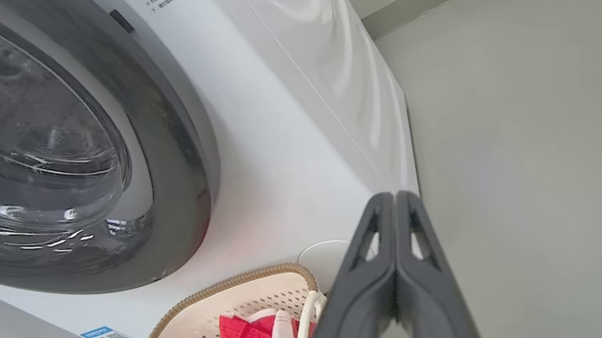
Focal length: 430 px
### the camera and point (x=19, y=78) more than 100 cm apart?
No

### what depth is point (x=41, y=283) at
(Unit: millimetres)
Approximately 617 mm.

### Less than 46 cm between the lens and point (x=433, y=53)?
No

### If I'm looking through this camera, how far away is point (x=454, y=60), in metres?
I'd say 0.890 m.

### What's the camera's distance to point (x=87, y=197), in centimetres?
It's about 60.3 cm away.

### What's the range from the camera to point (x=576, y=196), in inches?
The depth is 20.3 in.

